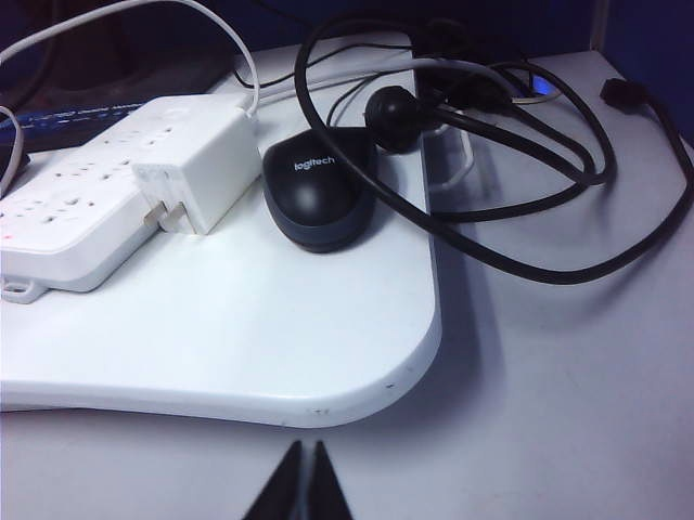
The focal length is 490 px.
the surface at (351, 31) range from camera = 0.536 meters
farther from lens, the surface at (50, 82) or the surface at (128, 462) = the surface at (50, 82)
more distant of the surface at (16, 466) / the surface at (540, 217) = the surface at (540, 217)
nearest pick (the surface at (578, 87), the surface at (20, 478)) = the surface at (20, 478)
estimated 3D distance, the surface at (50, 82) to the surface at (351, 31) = 0.309 meters
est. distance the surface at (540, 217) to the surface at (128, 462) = 0.280 meters
